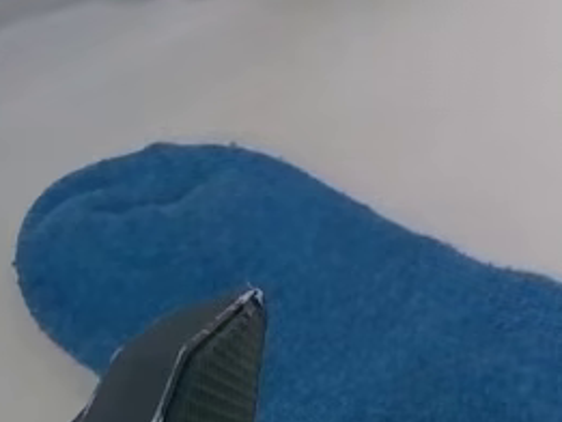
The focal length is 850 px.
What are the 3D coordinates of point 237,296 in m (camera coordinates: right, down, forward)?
(-0.005, 0.010, 0.101)

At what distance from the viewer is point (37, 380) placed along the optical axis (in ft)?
0.679

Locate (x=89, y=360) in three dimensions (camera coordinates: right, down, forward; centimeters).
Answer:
(-4.4, 3.5, 20.4)

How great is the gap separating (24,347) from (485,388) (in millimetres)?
113

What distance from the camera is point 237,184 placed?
232 mm

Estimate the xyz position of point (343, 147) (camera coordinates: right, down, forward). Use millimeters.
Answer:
(19, -18, 249)

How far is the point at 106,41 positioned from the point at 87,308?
138 mm

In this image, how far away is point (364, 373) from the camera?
0.178 metres

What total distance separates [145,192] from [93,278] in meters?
0.032

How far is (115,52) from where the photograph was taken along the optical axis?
1.024 ft

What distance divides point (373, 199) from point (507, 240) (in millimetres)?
40

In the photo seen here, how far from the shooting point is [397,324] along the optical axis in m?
0.186

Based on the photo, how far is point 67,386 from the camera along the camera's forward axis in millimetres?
203

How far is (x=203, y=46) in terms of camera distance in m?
0.305

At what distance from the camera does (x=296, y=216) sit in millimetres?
220

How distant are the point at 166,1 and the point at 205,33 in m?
0.032

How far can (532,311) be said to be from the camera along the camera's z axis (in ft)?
0.592
